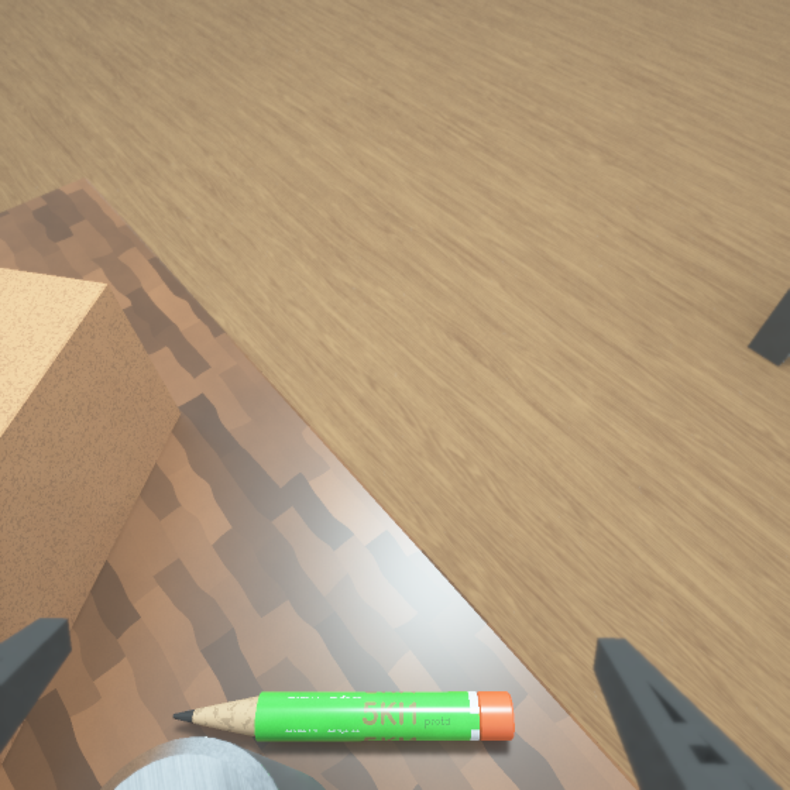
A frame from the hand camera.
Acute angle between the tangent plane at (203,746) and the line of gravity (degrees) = 45
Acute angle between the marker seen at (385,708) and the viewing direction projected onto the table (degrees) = 88
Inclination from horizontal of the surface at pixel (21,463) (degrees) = 90
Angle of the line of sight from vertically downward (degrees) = 35
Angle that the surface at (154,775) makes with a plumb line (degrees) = 90
